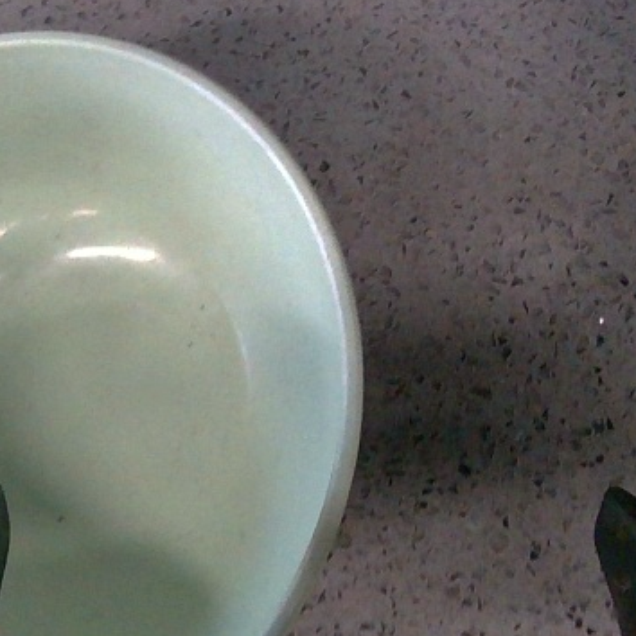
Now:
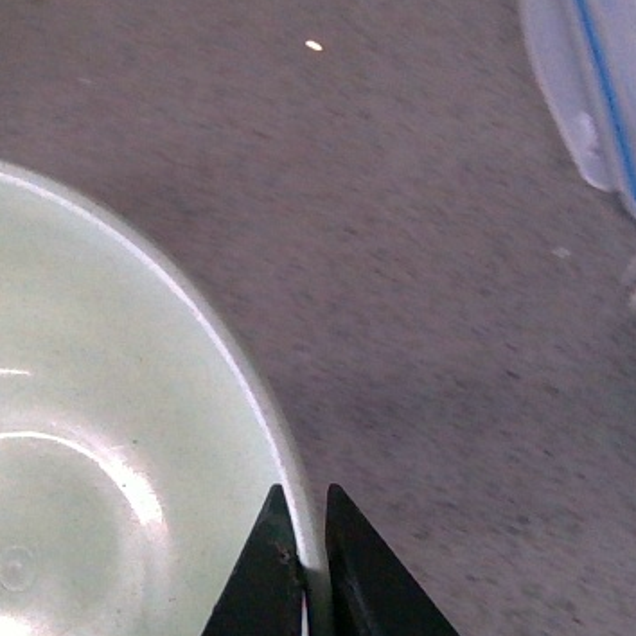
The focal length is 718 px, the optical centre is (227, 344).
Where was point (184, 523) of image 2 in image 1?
moved
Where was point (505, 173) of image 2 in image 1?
out of view
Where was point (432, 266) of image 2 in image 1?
out of view
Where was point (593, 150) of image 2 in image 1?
out of view
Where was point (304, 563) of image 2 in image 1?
on the gripper
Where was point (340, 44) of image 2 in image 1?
out of view
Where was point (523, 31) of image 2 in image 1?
out of view
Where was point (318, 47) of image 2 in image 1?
out of view
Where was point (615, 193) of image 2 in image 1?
out of view
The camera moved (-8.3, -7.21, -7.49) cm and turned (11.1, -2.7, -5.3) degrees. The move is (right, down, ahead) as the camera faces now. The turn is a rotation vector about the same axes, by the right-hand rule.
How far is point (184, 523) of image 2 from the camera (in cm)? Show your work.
In image 1: it moved, so can't triangulate
Depth ≈ 13.1 cm
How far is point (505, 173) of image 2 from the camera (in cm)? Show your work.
In image 1: out of view, so can't triangulate
Depth ≈ 31.2 cm
